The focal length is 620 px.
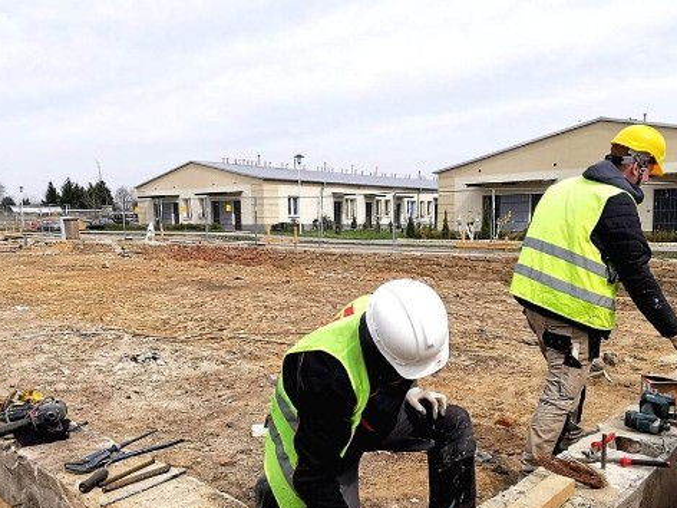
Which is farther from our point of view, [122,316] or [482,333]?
[122,316]

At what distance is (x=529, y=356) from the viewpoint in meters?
7.15

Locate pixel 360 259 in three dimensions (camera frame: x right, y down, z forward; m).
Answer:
(0.74, 0.20, 19.79)

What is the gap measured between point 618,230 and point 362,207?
1665 inches

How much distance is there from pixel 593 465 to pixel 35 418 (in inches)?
99.6

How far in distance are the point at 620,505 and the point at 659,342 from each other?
6.52m

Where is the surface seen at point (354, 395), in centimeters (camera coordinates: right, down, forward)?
(7, 55, 235)

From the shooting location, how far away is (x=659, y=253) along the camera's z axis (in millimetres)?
17426

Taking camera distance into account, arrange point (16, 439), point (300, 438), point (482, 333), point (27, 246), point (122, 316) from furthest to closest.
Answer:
1. point (27, 246)
2. point (122, 316)
3. point (482, 333)
4. point (16, 439)
5. point (300, 438)

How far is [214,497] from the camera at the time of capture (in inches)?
96.0

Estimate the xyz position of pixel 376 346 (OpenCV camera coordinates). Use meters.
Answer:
(0.15, 0.37, 2.41)

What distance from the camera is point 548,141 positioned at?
2596cm

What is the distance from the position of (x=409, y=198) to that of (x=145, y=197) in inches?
777

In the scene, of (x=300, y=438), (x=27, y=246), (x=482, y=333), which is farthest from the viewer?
(x=27, y=246)

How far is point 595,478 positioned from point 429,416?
0.88m

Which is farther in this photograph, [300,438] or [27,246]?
[27,246]

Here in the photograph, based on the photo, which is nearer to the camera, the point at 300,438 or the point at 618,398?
the point at 300,438

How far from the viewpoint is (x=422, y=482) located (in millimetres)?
3925

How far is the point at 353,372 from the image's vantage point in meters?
2.38

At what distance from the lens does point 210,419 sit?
5.27 m

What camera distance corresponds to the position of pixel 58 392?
6126 millimetres

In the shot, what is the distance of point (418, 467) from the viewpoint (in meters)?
4.20

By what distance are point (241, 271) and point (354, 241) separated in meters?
8.74
